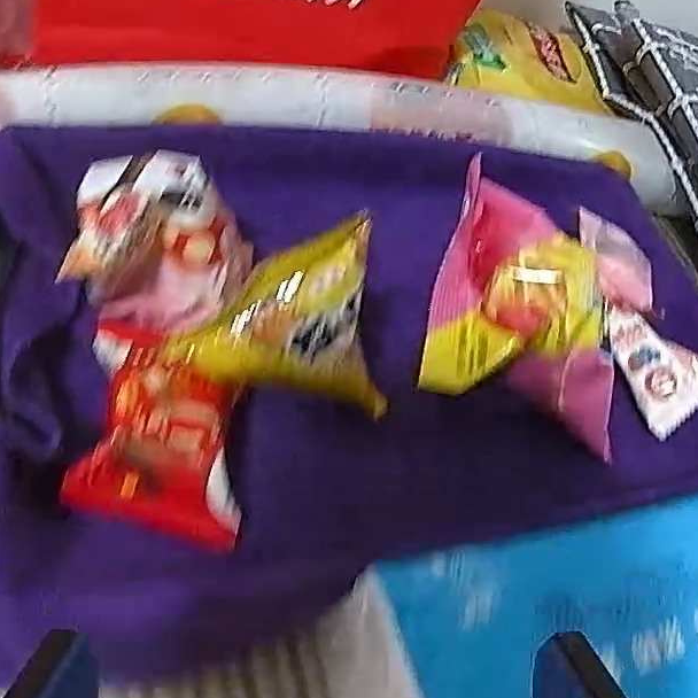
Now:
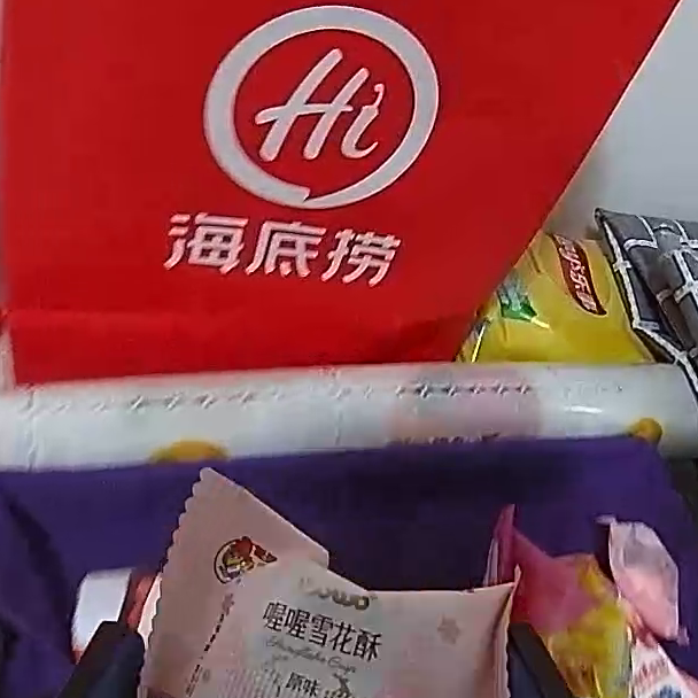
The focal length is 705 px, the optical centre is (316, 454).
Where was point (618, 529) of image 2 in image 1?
[587, 218]
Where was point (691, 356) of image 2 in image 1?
[657, 114]
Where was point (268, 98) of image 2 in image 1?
out of view
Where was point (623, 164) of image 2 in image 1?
out of view
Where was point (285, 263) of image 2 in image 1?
out of view
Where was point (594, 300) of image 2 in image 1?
[565, 72]
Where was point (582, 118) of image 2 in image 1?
out of view
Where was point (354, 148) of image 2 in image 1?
out of view
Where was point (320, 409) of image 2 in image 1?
[306, 91]
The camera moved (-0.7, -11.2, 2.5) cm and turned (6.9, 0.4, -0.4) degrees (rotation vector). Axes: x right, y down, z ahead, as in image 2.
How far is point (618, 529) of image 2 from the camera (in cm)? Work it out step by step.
Match in image 1: (587, 218)
Lens distortion: too large to triangulate
Depth ≈ 31.0 cm
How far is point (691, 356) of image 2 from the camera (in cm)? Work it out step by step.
Match in image 1: (657, 114)
Lens distortion: too large to triangulate
Depth ≈ 38.3 cm
